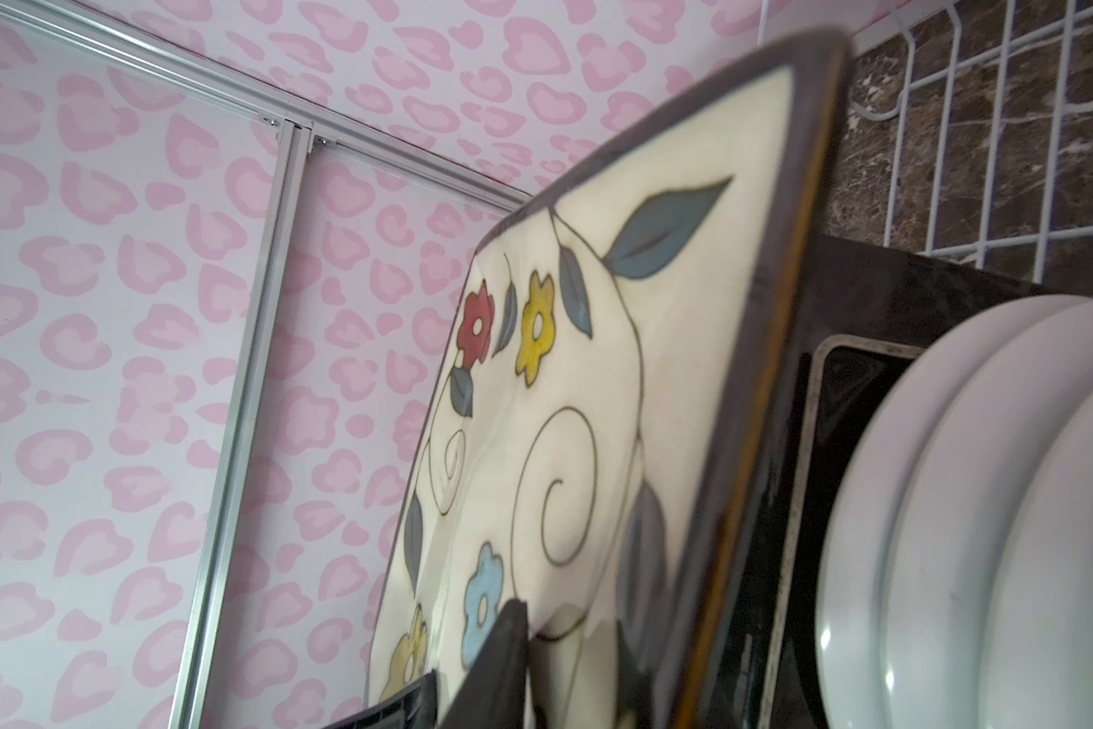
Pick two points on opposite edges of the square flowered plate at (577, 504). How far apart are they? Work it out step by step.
True span ≈ 11.0 cm
Edges: (530, 694), (693, 87)
Apparent span = √((693 - 530)² + (694 - 87)²) = 629 px
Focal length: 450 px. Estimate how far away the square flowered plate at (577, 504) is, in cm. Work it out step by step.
Distance from the camera = focal length × true span / apparent span = 450 × 11.0 / 629 = 7.9 cm
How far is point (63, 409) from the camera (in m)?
0.500
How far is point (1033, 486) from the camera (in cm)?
11.4
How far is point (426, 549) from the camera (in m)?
0.187
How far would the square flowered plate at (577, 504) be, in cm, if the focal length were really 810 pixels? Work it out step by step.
Distance from the camera = focal length × true span / apparent span = 810 × 11.0 / 629 = 14.2 cm
